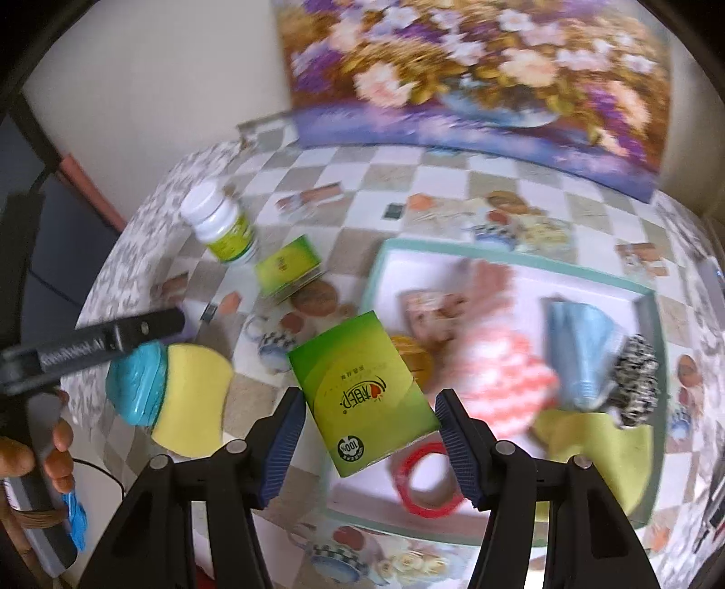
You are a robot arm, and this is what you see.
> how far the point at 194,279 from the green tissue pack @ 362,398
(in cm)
around 32.7 centimeters
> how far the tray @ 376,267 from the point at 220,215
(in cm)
around 17.4 centimeters
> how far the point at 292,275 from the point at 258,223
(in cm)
around 13.8 centimeters
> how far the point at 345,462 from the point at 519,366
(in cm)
around 12.1 centimeters
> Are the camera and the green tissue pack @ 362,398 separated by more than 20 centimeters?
no
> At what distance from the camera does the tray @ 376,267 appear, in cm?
around 23.5 centimeters
